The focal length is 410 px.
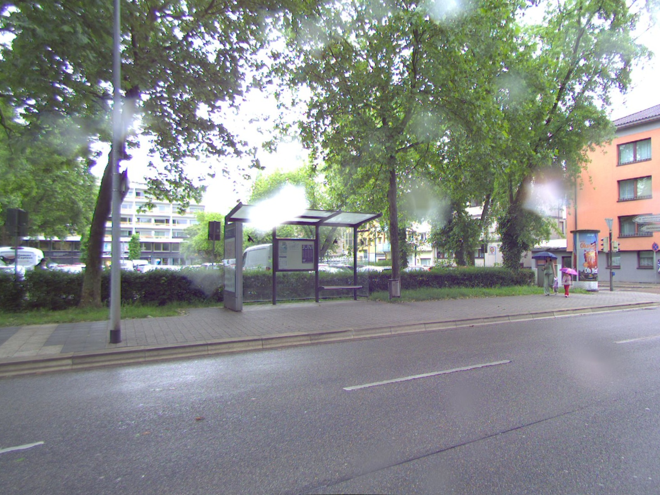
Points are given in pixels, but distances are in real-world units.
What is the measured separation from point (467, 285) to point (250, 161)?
455 inches

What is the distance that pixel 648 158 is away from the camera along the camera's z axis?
29.4 meters

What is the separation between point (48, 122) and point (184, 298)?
6.15 meters

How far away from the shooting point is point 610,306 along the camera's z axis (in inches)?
528

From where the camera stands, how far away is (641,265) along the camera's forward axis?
29943 millimetres

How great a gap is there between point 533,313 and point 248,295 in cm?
936

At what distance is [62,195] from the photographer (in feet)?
171

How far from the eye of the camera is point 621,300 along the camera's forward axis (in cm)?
1370

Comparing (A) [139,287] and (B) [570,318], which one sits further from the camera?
(A) [139,287]

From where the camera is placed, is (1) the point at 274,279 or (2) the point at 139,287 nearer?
(2) the point at 139,287

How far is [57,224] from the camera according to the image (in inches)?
2257

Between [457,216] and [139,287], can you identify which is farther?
[457,216]

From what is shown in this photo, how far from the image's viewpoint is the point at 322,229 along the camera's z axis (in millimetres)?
46755

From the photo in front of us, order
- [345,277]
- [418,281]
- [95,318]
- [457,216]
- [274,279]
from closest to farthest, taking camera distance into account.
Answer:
[95,318] → [274,279] → [345,277] → [418,281] → [457,216]

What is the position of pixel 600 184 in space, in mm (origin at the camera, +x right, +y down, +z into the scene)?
(22322, -4968, 32324)

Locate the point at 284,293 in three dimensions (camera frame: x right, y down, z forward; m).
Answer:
(-1.67, 1.65, 15.21)

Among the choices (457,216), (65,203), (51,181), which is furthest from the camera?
(65,203)

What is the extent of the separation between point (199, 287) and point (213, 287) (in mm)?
476

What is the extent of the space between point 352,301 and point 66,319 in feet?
23.9

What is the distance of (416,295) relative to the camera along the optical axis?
13869 mm

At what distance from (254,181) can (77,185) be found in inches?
840

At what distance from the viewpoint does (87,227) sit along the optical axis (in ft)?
37.1

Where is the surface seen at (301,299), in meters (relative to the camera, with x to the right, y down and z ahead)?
(-0.92, 1.63, 13.30)
